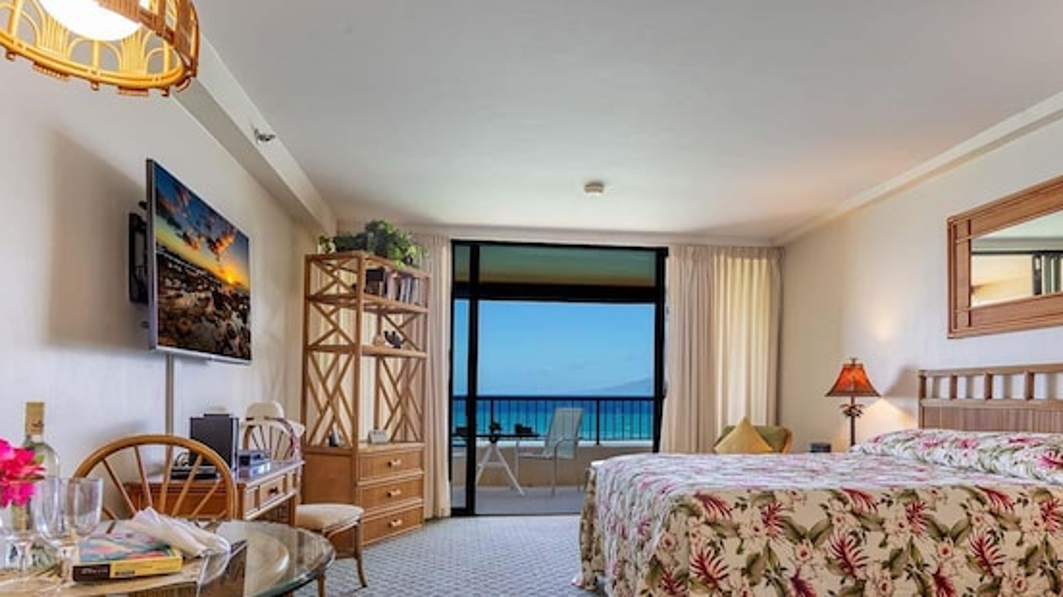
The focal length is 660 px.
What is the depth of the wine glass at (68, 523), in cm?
127.2
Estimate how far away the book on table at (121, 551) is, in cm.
126.6
